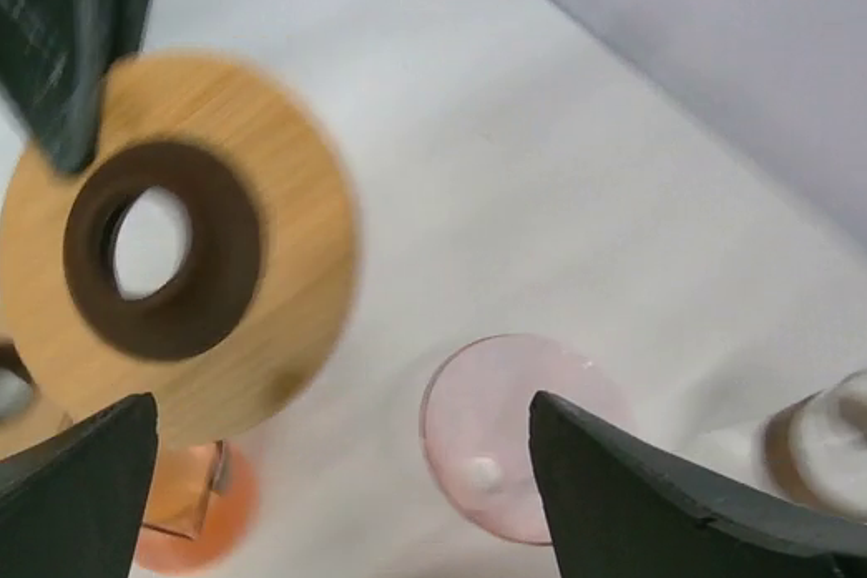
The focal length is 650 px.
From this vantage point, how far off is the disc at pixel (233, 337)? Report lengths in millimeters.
195 mm.
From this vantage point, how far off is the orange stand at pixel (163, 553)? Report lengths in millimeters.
390 mm.
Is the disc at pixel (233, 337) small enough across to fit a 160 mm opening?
Yes.
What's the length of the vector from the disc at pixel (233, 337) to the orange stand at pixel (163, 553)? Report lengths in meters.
0.248 m.
